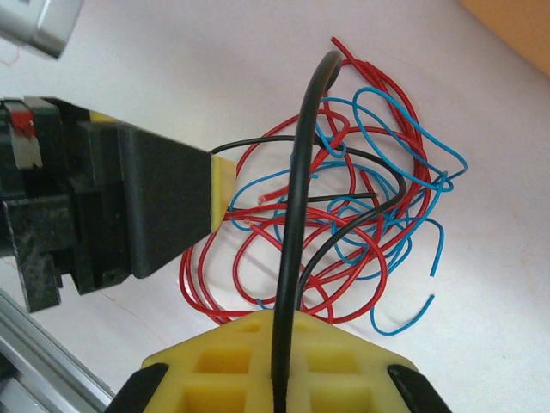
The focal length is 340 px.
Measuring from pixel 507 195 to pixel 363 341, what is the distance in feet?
0.563

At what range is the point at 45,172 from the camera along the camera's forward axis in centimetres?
11.4

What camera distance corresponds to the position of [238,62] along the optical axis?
9.12 inches

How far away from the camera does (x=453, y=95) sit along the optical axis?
202 mm

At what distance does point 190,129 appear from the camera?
237mm

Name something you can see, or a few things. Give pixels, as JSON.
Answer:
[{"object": "black cable", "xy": [296, 198]}]

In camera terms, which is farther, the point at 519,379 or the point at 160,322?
the point at 160,322

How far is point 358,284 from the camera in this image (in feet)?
0.689

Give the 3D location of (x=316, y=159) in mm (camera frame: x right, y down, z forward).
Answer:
(27, -29, 209)

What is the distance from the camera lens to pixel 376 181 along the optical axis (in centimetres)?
21.0

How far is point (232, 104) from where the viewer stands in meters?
0.231

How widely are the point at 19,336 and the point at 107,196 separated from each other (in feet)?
0.721

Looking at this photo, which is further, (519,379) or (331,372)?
(519,379)

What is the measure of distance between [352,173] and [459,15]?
0.115m

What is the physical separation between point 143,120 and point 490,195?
0.769 feet

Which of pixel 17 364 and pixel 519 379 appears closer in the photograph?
pixel 519 379

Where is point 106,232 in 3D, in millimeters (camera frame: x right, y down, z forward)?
(-62, 10, 124)

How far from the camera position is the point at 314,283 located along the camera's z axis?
0.686 feet
